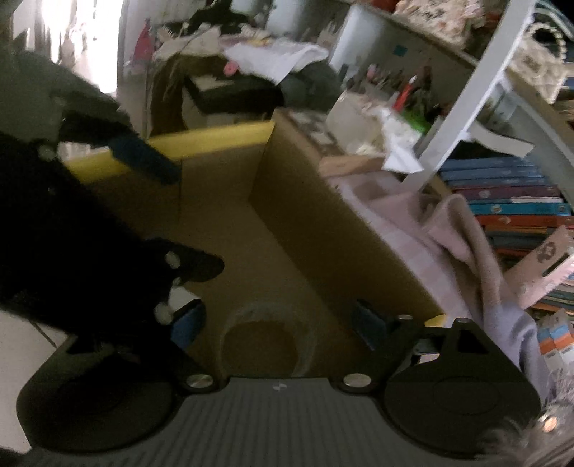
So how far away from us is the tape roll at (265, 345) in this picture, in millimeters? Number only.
238
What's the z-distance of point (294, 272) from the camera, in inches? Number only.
11.8
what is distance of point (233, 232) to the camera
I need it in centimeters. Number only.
30.8
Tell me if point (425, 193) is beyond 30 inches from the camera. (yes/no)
no
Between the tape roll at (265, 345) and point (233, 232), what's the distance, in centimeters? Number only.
13.4
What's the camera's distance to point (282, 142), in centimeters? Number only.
25.6
